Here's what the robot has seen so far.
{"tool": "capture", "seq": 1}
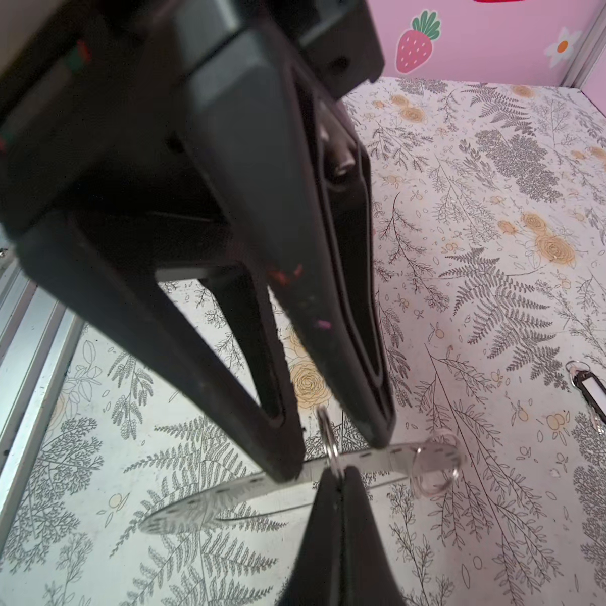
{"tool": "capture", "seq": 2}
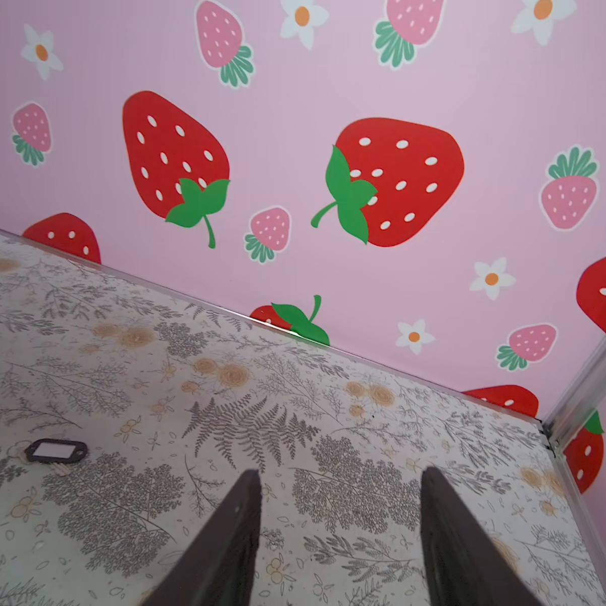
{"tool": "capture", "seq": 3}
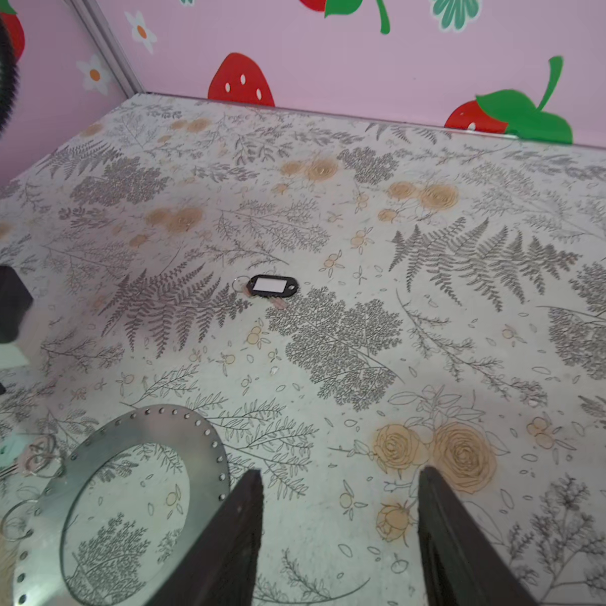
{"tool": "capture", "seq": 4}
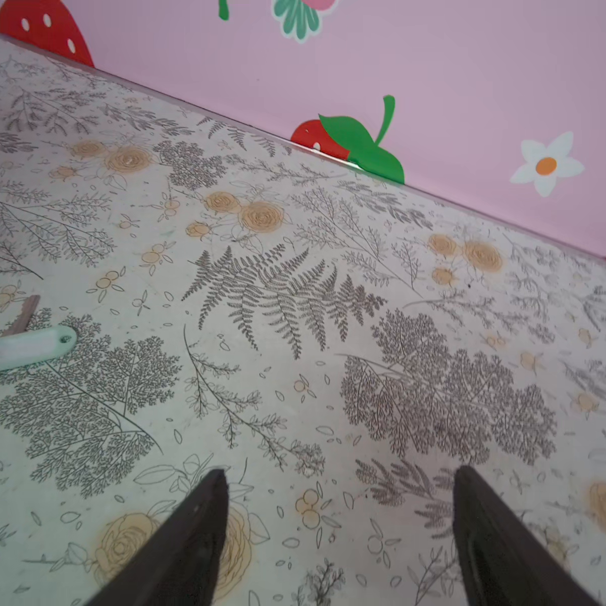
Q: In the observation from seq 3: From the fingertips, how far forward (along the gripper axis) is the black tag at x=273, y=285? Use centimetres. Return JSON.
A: {"value_cm": 22.5}
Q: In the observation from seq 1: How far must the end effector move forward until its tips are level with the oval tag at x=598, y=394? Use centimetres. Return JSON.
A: {"value_cm": 15.7}
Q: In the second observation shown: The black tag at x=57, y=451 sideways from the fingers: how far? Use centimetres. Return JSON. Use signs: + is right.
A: {"right_cm": -27.0}
